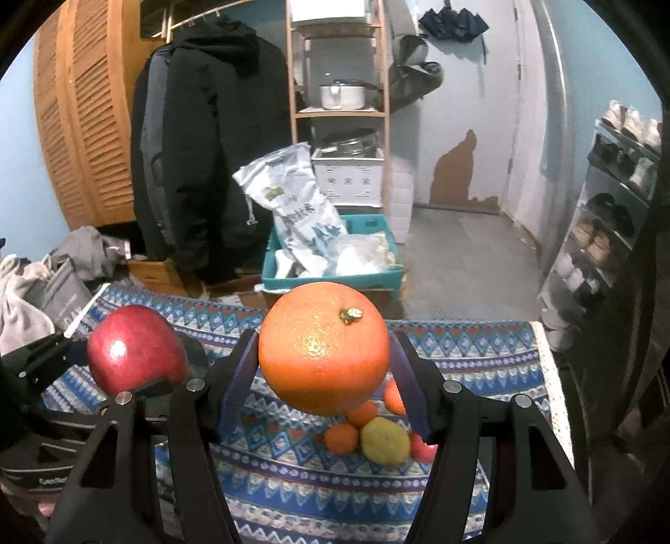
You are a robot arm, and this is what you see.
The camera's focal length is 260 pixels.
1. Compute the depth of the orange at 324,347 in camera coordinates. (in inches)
3.7
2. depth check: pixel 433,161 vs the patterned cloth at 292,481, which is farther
pixel 433,161
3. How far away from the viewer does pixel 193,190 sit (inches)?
23.2
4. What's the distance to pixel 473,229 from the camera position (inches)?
55.8
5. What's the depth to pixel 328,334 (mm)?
97
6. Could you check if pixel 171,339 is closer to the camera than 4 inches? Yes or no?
No.
